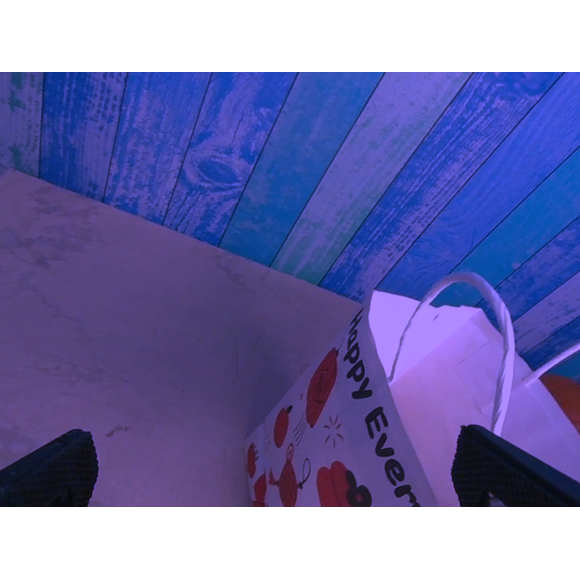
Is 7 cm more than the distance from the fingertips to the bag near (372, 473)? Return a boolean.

False

